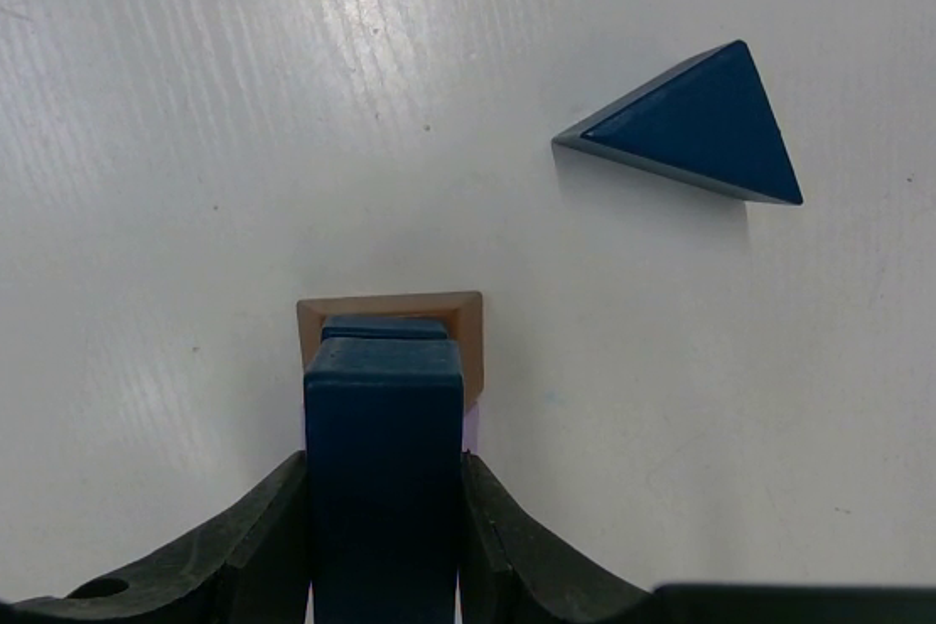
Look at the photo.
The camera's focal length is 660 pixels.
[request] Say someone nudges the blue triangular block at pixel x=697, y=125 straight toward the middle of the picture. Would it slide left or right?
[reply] left
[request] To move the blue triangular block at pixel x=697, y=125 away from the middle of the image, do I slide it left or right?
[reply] right
